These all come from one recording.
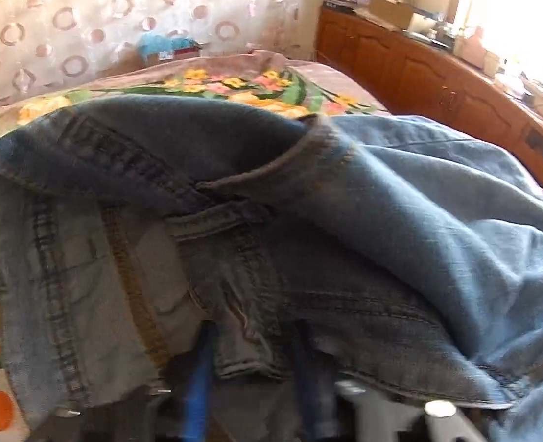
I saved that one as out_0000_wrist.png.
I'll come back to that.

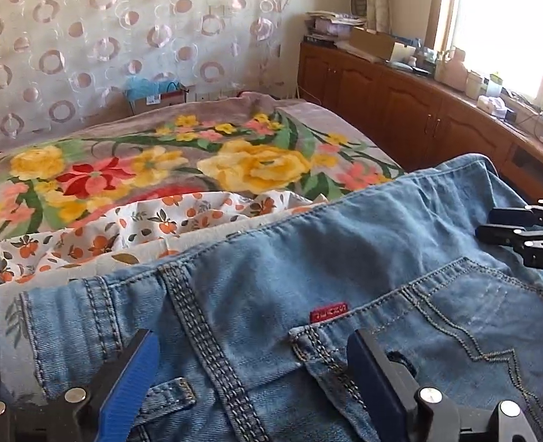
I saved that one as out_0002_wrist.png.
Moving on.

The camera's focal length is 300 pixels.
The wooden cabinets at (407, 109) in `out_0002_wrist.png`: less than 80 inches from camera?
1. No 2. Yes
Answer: 2. Yes
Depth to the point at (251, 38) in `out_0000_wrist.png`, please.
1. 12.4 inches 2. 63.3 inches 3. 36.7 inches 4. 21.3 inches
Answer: 2. 63.3 inches
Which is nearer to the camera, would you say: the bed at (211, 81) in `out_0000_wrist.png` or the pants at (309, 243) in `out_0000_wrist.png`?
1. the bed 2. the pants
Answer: 2. the pants
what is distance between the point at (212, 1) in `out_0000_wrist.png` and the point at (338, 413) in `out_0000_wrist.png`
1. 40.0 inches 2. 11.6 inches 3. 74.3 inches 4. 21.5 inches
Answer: 3. 74.3 inches
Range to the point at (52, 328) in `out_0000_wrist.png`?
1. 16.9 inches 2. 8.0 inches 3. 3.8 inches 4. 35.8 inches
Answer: 3. 3.8 inches
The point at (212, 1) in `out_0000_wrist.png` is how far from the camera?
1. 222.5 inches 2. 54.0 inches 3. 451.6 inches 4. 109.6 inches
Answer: 2. 54.0 inches
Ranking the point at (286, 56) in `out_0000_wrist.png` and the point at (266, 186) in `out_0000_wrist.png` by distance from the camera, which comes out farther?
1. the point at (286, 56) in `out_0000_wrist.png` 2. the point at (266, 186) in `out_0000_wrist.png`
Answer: 1. the point at (286, 56) in `out_0000_wrist.png`
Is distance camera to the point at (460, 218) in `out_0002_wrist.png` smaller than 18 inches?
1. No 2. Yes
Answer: 2. Yes
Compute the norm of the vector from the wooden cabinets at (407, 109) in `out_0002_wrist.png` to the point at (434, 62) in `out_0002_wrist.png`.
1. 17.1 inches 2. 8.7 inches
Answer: 1. 17.1 inches
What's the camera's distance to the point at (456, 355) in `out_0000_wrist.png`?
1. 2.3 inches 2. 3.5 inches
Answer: 2. 3.5 inches
